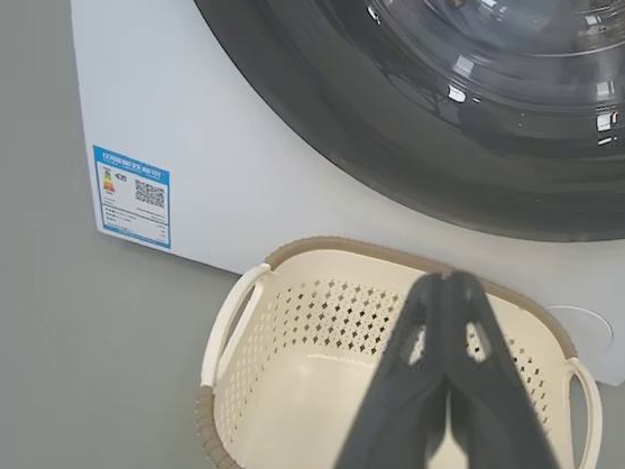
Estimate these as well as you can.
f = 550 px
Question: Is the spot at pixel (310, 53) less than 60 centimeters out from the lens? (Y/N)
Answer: Y

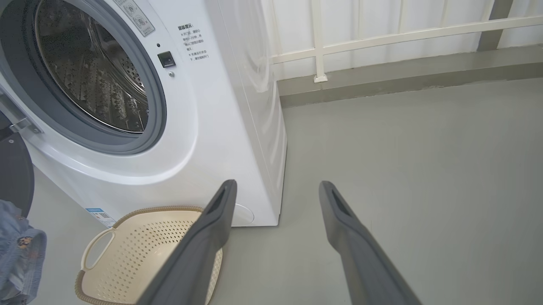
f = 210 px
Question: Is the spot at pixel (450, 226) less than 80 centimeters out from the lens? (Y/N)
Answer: Y

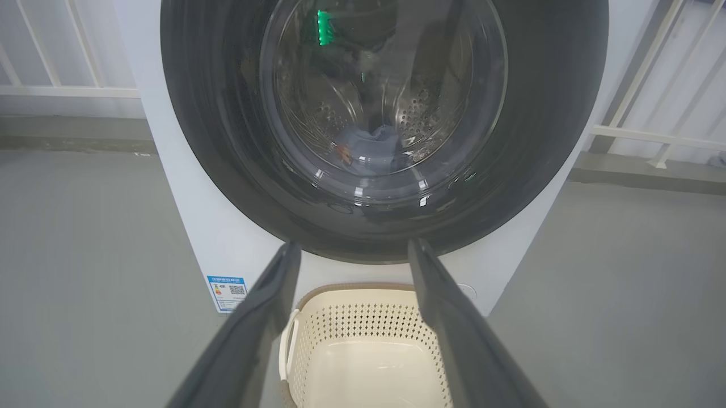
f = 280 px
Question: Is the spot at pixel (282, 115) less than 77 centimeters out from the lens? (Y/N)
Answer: Y

